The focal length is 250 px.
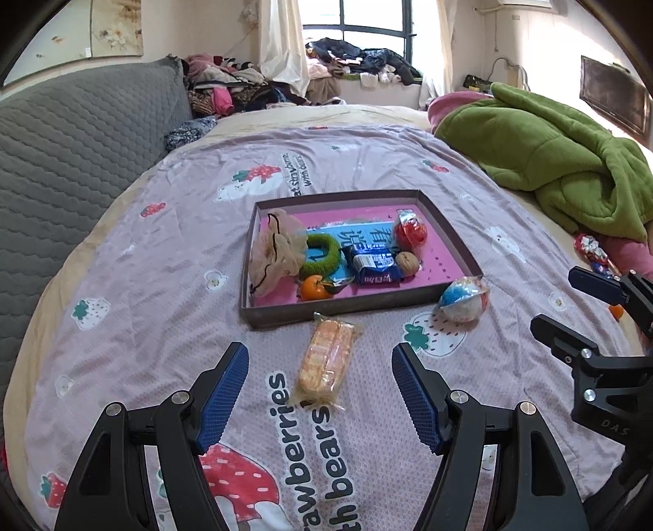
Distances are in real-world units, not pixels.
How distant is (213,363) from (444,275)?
30.6 cm

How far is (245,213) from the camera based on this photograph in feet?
1.419

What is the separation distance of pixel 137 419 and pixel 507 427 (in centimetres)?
12.8

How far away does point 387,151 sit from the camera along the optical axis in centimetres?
60.8

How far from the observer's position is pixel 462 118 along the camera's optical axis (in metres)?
0.588

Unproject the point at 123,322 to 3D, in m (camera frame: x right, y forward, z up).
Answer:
(-0.278, 0.268, -0.058)

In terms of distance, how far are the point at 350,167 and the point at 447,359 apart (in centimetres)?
47.4

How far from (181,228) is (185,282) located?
0.510ft

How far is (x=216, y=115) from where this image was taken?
1.305 meters

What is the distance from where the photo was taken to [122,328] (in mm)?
261

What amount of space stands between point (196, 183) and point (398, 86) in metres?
2.704

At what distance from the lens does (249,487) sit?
152mm

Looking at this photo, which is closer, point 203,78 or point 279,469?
point 279,469

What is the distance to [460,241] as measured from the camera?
0.324 m

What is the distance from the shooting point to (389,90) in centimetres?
212.5

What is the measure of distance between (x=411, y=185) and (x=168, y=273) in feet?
1.614

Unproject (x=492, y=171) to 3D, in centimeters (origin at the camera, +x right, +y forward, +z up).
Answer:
(47.4, 53.7, 30.3)

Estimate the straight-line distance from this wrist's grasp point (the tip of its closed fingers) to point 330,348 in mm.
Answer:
100

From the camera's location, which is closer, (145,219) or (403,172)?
(145,219)

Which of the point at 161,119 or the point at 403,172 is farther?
the point at 161,119

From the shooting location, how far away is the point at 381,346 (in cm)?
24.7

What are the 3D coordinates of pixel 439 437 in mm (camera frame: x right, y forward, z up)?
(36, 60, -48)

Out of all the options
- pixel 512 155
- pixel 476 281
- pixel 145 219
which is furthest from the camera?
pixel 512 155

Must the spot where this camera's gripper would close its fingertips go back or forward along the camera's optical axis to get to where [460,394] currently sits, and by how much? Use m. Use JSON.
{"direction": "back", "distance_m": 0.058}

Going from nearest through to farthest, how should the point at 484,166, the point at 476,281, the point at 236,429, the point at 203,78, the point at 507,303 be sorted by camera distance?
the point at 236,429 → the point at 476,281 → the point at 507,303 → the point at 484,166 → the point at 203,78

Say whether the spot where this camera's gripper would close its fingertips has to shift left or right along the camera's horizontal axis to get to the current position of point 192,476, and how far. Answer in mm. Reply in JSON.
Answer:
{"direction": "left", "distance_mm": 32}

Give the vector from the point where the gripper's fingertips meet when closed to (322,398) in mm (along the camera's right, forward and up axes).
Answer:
(0, 73, -69)
